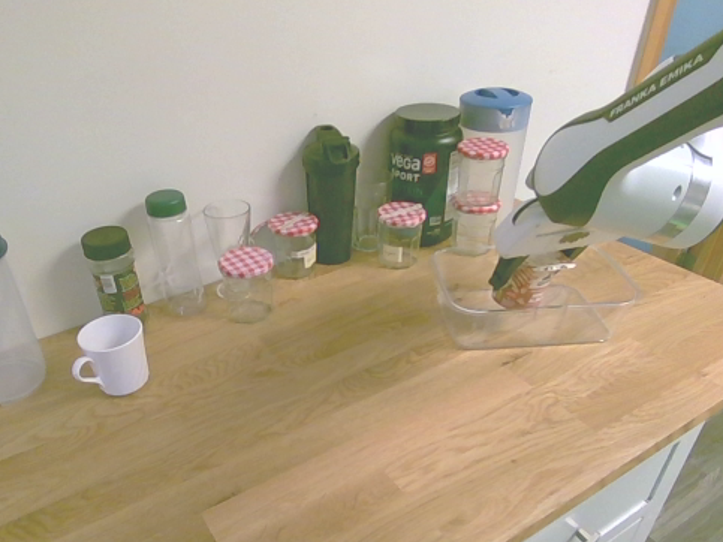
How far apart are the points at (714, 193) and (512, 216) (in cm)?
20.6
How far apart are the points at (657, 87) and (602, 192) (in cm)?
9.3
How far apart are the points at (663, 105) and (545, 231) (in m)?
0.262
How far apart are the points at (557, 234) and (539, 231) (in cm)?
3.7
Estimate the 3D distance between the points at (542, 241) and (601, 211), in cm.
18.1
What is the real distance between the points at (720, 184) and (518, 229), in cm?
20.1
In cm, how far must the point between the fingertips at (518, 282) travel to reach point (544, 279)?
3.8
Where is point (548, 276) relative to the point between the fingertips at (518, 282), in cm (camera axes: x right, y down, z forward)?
4.0, -0.8, -0.7
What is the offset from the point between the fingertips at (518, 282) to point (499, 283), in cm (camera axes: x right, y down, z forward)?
-3.7, 0.5, -2.8
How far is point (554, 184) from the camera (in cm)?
54.1
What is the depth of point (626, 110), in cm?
47.6
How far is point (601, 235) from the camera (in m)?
0.750
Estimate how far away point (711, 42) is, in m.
0.413
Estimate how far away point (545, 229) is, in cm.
69.7
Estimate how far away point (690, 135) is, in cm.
43.7
